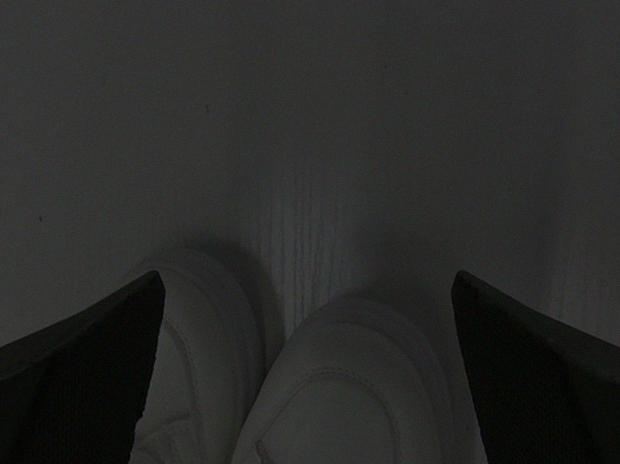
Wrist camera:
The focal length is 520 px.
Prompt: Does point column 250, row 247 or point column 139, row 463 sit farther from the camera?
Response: Point column 250, row 247

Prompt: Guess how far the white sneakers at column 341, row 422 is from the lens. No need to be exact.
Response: 19 cm

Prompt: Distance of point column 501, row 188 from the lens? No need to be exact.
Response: 21 cm

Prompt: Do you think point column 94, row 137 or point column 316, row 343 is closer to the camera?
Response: Point column 316, row 343

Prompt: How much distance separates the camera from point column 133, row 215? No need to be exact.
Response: 27 cm

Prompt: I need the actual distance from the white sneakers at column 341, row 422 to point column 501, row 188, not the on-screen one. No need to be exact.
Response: 11 cm

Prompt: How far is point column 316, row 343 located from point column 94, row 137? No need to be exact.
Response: 17 cm

